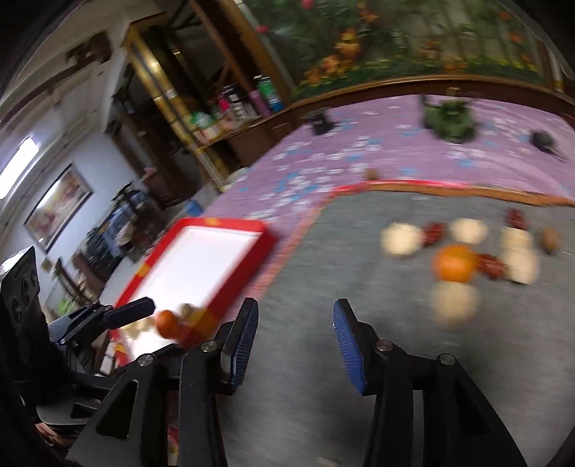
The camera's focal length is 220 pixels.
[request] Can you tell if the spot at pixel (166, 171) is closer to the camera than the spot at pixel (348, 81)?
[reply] No
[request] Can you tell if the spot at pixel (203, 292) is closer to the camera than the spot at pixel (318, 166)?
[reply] Yes
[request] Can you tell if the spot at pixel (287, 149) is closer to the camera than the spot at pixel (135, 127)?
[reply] Yes
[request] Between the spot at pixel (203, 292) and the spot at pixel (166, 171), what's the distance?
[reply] roughly 386.9cm
